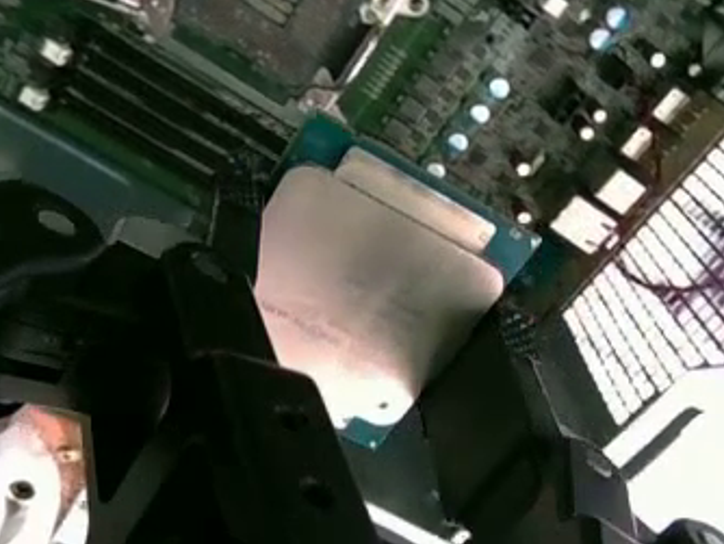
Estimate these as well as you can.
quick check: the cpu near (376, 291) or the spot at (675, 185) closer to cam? The cpu near (376, 291)
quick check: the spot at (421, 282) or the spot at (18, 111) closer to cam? The spot at (421, 282)
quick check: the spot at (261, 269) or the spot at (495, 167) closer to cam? The spot at (261, 269)
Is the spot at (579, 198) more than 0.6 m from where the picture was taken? No
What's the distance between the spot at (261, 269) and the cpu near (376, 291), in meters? 0.020 m
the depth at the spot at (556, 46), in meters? 0.347 m
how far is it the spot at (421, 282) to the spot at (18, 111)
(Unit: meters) 0.254 m
